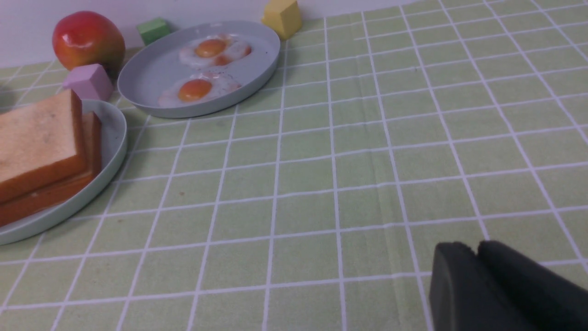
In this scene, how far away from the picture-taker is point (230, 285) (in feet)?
0.911

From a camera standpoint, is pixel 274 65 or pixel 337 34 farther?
pixel 337 34

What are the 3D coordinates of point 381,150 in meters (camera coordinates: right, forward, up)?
(0.066, 0.348, 0.019)

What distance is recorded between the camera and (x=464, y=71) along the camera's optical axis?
16.11 inches

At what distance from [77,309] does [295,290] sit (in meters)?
0.150

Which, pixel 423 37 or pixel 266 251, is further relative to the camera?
pixel 423 37

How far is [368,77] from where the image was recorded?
430mm

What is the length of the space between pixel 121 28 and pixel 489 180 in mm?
497

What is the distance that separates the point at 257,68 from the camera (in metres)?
0.473

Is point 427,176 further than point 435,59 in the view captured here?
No

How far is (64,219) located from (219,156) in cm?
13.6

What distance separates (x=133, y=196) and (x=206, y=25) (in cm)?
27.5

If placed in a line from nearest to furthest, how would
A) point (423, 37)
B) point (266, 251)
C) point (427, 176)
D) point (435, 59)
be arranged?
point (266, 251) → point (427, 176) → point (435, 59) → point (423, 37)

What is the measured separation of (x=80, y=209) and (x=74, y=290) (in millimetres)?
81

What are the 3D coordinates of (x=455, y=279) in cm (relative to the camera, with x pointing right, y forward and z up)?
(3.3, 9.2, -2.3)

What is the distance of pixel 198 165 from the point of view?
37.2cm

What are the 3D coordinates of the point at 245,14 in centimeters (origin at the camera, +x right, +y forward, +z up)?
(-7.5, 54.4, 20.7)

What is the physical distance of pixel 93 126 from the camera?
0.412m

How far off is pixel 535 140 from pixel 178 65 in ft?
1.284

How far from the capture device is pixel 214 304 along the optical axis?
270 millimetres

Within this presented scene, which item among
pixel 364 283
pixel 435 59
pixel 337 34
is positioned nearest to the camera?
pixel 364 283

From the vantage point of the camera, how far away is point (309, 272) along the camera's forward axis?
275 millimetres

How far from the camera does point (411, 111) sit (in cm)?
37.8
